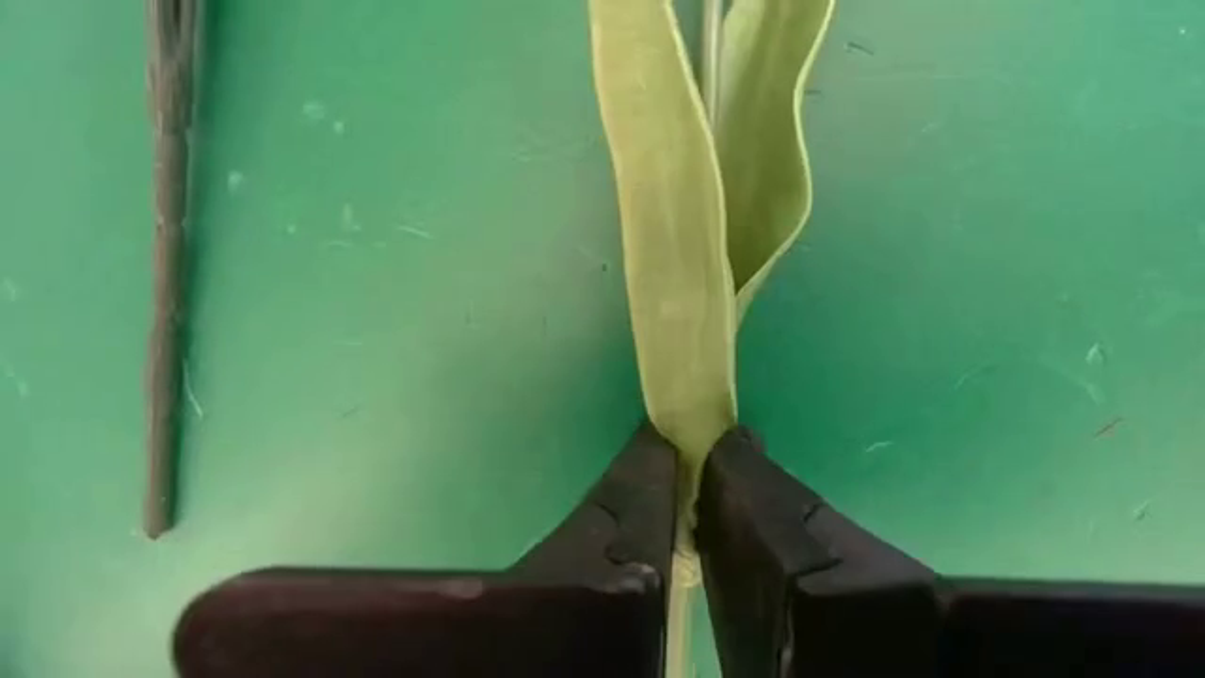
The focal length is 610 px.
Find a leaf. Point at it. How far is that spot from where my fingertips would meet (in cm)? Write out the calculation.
Where the fingertips would meet: at (663, 453), depth ≈ 11.0 cm
Leaf: at (776, 29), depth ≈ 9.8 cm
Forward = object depth - fingertip depth = 9.8 - 11.0 = -1.2 cm
Right of the fingertips ≈ 1.7 cm
Down from the fingertips ≈ -7.1 cm
Distance = √(forward² + right² + down²) = √((-1.2)² + 1.7² + (-7.1)²) = 7.4 cm
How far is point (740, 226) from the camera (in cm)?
10.4
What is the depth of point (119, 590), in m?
0.13
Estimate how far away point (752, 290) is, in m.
0.11
